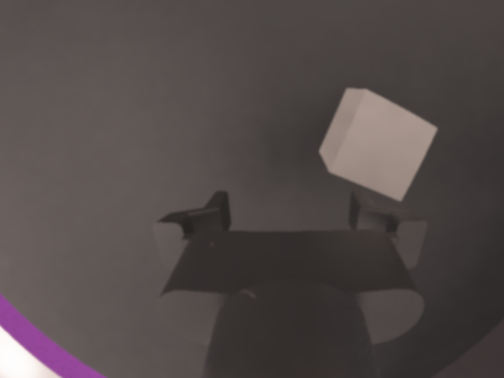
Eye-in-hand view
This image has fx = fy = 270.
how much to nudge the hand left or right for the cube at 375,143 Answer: 50mm to the right
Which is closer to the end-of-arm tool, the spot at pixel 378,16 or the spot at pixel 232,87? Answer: the spot at pixel 232,87
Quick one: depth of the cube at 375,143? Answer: 150mm
